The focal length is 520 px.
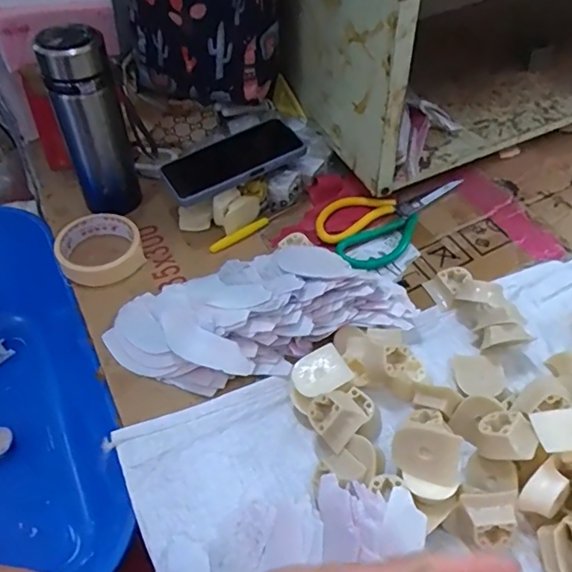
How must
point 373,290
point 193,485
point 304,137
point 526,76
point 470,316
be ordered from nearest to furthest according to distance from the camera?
point 193,485 < point 373,290 < point 470,316 < point 304,137 < point 526,76

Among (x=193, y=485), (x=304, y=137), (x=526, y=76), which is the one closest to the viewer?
(x=193, y=485)

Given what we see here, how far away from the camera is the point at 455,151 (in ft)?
2.059

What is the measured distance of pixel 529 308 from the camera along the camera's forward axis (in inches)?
21.25

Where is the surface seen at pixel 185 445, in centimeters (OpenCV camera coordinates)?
(-8.9, 14.2, 45.0)

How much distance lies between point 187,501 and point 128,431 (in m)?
0.080

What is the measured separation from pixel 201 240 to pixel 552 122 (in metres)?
0.454

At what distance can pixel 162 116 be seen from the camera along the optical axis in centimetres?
67.7

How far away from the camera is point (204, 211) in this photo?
24.41 inches

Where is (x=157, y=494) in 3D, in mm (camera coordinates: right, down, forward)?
(-107, 174, 420)

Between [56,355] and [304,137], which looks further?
[56,355]

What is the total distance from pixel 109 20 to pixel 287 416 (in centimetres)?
50.0

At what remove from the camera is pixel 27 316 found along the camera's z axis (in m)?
0.798

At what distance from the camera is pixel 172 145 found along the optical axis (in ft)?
2.313

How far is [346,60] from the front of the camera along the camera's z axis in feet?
1.853

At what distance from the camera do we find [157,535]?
0.402 meters

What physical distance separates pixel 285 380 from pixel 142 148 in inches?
15.82

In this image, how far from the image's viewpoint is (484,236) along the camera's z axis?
0.602m

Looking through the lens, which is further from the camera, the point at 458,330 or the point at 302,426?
the point at 458,330

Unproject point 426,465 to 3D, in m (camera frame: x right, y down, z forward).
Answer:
(0.106, 0.135, 0.382)

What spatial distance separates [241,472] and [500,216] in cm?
42.0

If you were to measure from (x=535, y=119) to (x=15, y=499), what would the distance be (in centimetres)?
80.9

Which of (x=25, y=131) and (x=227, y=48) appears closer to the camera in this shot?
(x=227, y=48)
